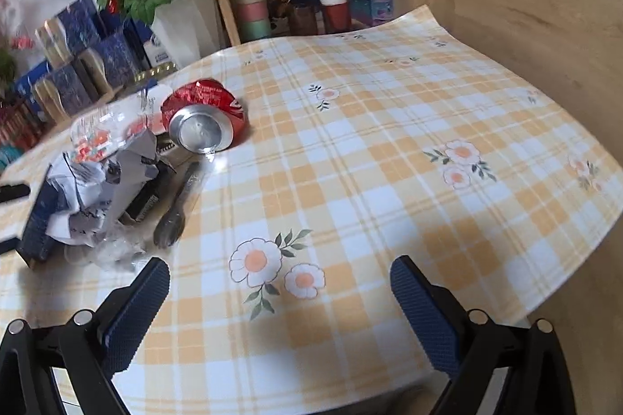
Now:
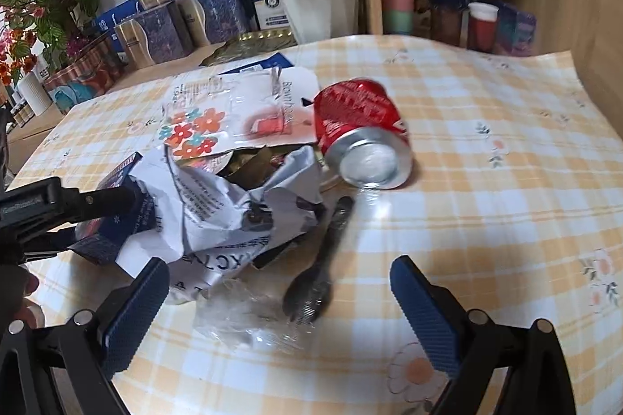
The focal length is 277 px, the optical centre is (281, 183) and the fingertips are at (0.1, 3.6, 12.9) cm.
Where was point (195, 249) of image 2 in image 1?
[86, 205]
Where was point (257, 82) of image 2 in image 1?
[131, 103]
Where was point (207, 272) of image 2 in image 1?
[98, 221]
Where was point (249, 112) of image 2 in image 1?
[126, 125]
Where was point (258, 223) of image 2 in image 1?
[115, 174]
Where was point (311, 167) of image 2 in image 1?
[144, 136]
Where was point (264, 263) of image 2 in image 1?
[137, 213]
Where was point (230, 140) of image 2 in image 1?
[114, 146]
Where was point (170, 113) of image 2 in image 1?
[76, 141]
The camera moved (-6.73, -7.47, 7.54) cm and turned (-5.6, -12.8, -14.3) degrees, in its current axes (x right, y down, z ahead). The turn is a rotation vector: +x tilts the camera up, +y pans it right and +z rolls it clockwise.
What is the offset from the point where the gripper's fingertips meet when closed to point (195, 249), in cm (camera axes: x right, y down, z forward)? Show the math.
Match in image 1: (86, 205)
Lens distortion: too large to triangulate
Estimated depth ≈ 14.3 cm
Right of the camera ≈ -4.7 cm
Down from the camera ≈ 3.6 cm
Offset = (right, down, depth) - fingertips = (-4.7, 3.6, 14.3) - (0.1, 3.6, 12.9) = (-4.8, 0.0, 1.4) cm
Would closing now pinch that exact spot? maybe
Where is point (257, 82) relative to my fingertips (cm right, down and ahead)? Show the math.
Match in image 1: (131, 103)
Lens distortion: too large to triangulate
Estimated depth ≈ 26.5 cm
Right of the camera ≈ -2.4 cm
Down from the camera ≈ -10.2 cm
Offset = (right, down, depth) - fingertips = (-2.4, -10.2, 26.5) - (0.1, 3.6, 12.9) = (-2.5, -13.8, 13.6) cm
Would closing now pinch that exact spot? no
